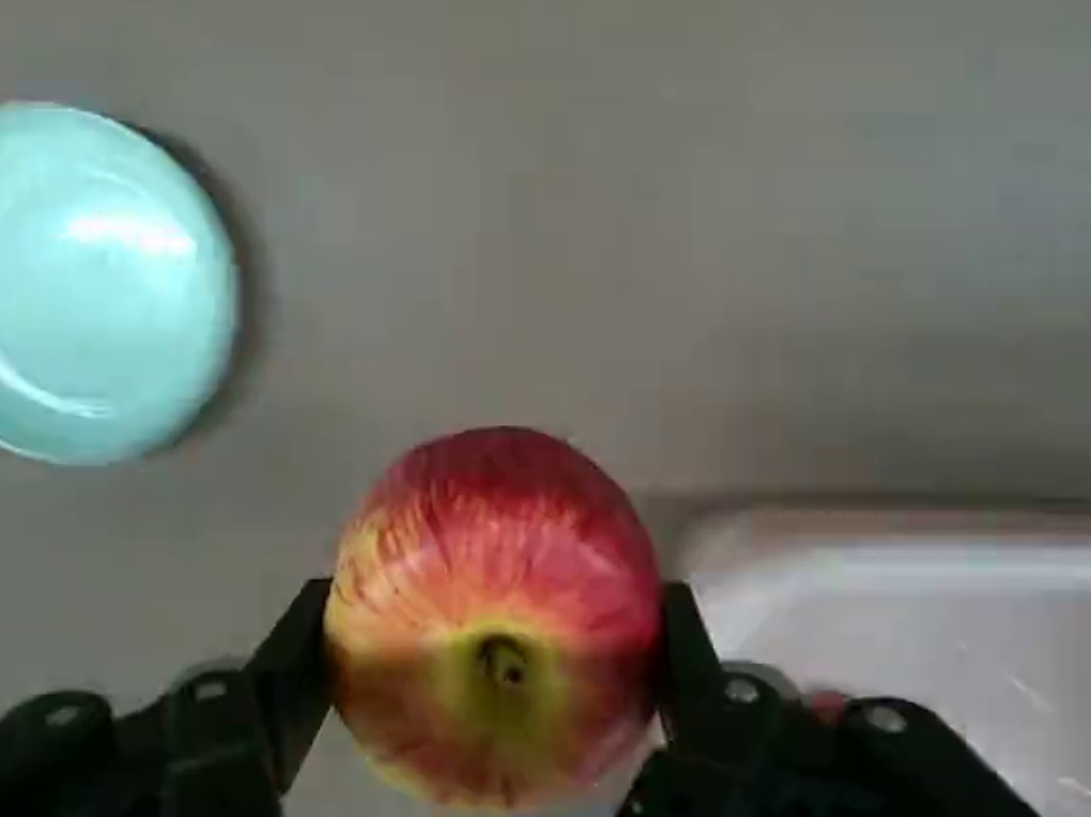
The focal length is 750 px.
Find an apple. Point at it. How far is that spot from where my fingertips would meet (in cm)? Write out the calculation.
Where the fingertips would meet: pixel (500, 608), depth ~ 15.6 cm
Apple: pixel (491, 616), depth ~ 12.3 cm
Ahead = object depth - fingertip depth = 12.3 - 15.6 = -3.3 cm
Right of the fingertips ~ 0.0 cm
Down from the fingertips ~ -0.9 cm
Distance = sqrt(ahead**2 + right**2 + down**2) = sqrt((-3.3)**2 + 0.0**2 + (-0.9)**2) = 3.4 cm
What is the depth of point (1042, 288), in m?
0.410
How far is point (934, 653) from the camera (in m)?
0.438
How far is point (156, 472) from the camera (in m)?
0.446
